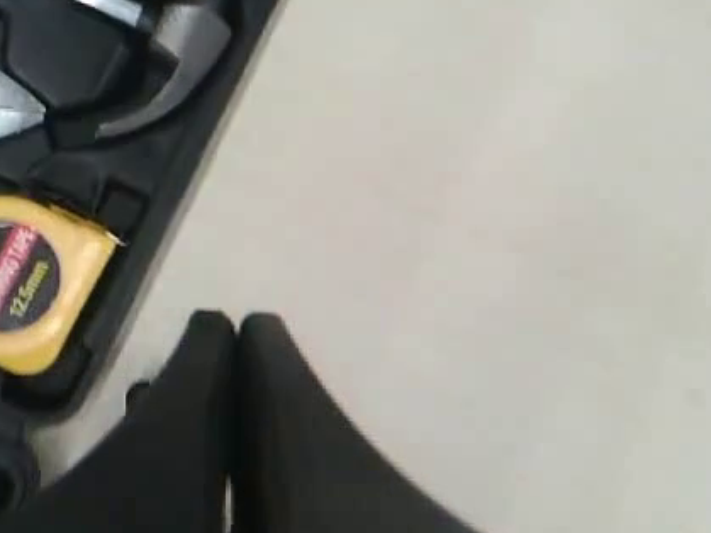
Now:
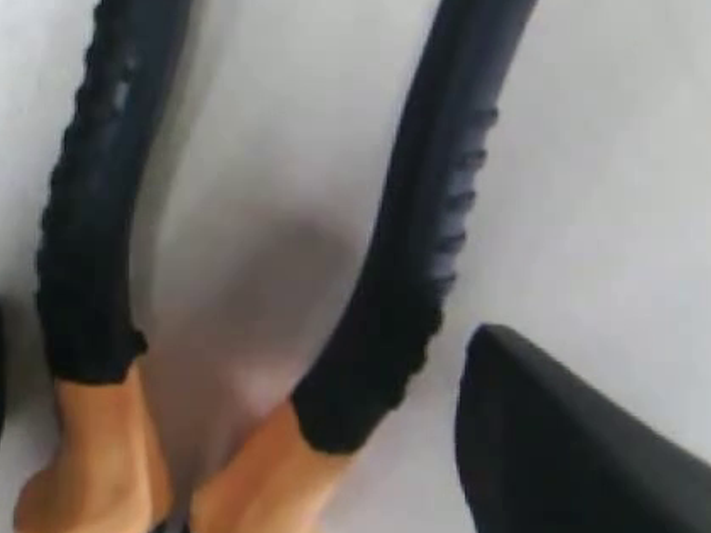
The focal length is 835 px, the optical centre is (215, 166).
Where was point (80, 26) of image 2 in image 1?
hidden
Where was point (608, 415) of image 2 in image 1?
on the gripper
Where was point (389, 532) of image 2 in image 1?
out of view
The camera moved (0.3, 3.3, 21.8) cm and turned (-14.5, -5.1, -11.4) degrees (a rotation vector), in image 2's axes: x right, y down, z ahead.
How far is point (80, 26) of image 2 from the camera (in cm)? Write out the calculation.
In image 1: hidden, so can't triangulate
Depth ≈ 11.2 cm
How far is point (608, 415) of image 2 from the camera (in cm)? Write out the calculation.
In image 1: it moves with the camera, so can't triangulate
Depth ≈ 9.2 cm
